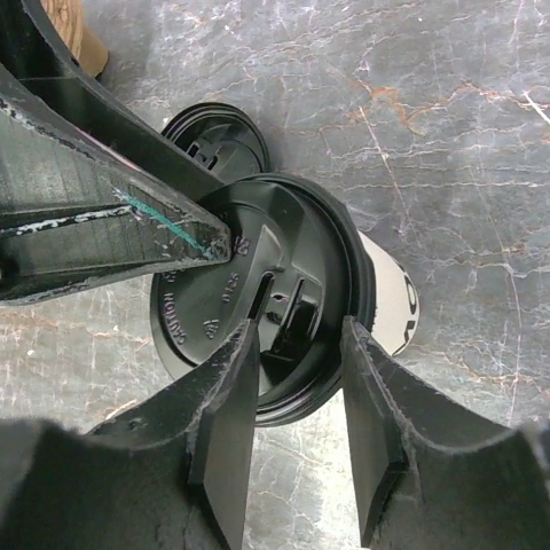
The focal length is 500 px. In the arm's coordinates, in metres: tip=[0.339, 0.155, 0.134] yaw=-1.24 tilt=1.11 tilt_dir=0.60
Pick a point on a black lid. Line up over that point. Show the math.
Black lid: pixel (299, 258)
Where the gripper would land: (311, 333)
Error right in the image: about -0.005 m
Error up in the image: about 0.024 m
Image right, in the arm's axes = (cos(yaw), sin(yaw)) = (cos(-1.24), sin(-1.24)) = (0.325, -0.946)
Image up, in the arm's axes = (-sin(yaw), cos(yaw)) = (0.946, 0.325)
Move = error right * image right + error up * image up = -0.005 * (0.325, -0.946) + 0.024 * (0.946, 0.325) = (0.021, 0.013) m
New position = tip + move = (0.339, 0.155) + (0.021, 0.013) = (0.360, 0.168) m
Length of the move = sqrt(0.021^2 + 0.013^2) = 0.025 m
Lined up already (within 0.02 m)? 0.025 >= 0.02, so no
